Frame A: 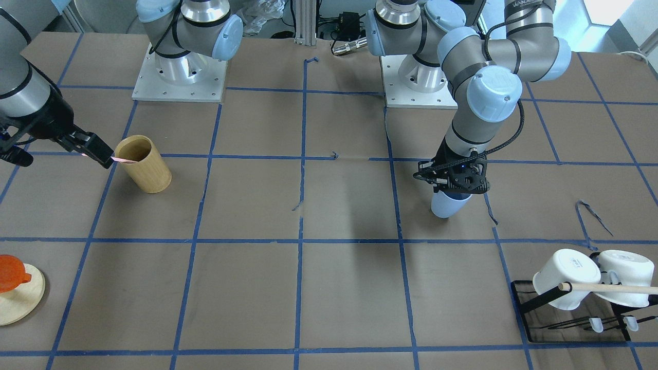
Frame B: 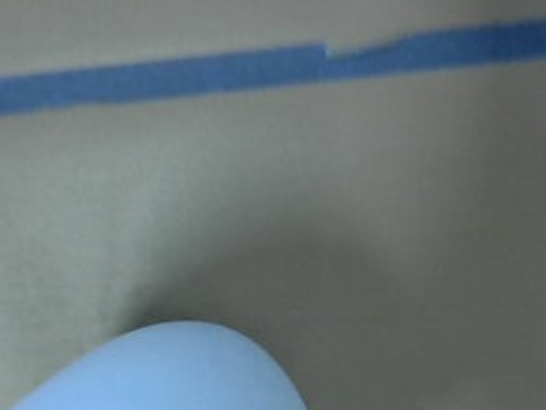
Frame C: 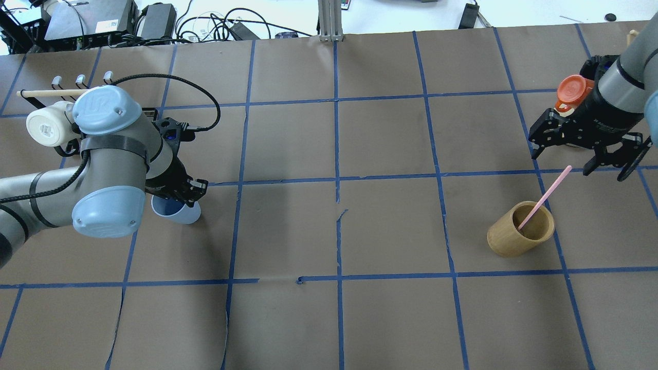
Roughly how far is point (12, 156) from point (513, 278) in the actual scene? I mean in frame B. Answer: 13.9 centimetres
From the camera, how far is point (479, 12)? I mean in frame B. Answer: 22.7 centimetres
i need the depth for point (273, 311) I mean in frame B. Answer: 23.7 centimetres
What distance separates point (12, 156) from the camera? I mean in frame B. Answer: 23.5 centimetres
